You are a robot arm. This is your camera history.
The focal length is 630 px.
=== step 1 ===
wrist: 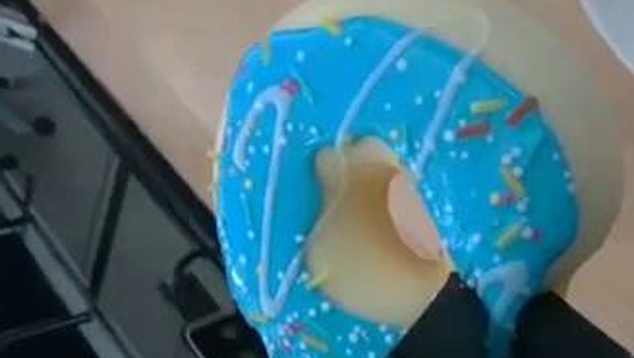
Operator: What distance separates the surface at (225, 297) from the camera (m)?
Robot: 0.383
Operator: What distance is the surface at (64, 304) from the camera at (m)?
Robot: 2.579
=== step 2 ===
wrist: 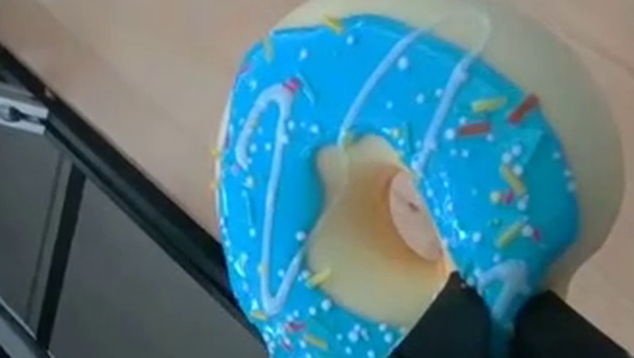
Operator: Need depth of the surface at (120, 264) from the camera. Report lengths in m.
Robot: 1.914
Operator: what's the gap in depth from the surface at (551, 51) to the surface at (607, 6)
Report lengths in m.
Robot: 0.113
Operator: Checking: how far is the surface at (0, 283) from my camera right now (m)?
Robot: 2.435
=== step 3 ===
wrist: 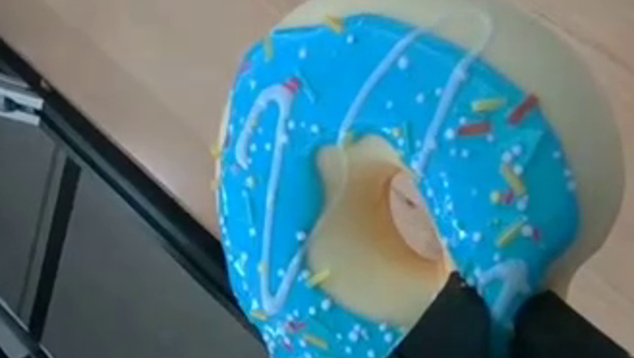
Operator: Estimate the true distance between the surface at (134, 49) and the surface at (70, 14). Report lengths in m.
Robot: 0.059
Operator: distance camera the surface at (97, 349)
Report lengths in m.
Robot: 2.087
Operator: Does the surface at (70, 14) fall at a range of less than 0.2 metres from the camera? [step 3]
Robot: no
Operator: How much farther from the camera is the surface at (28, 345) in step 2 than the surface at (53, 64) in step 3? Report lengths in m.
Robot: 1.955
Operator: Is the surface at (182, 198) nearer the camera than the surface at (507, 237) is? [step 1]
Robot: no
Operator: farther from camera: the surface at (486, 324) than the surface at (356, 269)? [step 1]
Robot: no
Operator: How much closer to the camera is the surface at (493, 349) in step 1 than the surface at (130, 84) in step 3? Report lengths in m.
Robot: 0.298
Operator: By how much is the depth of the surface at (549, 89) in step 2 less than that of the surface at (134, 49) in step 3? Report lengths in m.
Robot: 0.283
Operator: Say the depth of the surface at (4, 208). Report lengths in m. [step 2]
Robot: 2.295
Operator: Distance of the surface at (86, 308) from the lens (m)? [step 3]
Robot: 2.077
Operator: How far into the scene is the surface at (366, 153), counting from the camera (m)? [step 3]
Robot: 0.104
